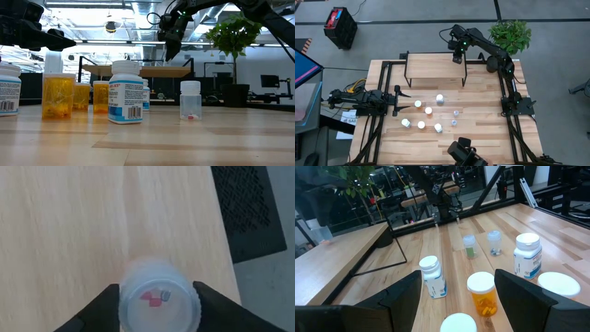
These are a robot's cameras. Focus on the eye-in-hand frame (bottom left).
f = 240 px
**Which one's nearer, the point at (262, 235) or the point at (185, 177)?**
the point at (185, 177)

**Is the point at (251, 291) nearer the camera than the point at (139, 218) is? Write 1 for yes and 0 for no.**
0

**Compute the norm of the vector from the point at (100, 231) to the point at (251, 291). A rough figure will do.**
790 millimetres

